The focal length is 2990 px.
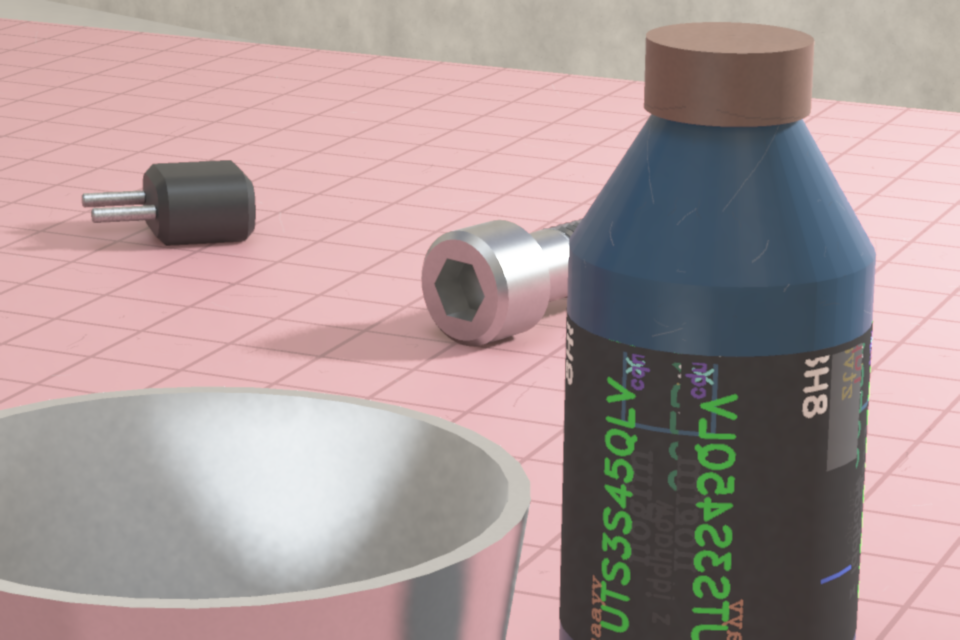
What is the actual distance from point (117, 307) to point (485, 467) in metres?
0.411

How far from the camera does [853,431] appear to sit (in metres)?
0.537

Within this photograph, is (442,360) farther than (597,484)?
Yes

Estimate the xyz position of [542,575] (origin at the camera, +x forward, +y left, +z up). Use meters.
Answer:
(0.626, -0.013, -0.054)

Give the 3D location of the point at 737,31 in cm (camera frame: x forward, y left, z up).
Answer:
(53.8, -4.6, 5.2)

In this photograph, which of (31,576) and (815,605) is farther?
(815,605)

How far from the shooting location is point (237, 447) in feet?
1.462

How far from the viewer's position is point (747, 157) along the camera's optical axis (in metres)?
0.523

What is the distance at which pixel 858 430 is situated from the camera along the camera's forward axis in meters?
0.539

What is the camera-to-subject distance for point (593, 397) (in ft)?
1.755

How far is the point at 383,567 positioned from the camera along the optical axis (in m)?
0.439

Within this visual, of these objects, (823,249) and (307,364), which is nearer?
(823,249)

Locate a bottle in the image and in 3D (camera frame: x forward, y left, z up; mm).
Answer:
(717,361), at (520, -41, -7)

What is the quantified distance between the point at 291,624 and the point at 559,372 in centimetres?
40.3

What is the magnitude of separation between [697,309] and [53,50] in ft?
2.261

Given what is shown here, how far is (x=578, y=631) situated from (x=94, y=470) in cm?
13.7

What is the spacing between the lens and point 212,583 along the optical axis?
44.8 cm

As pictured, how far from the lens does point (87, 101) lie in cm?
107.7
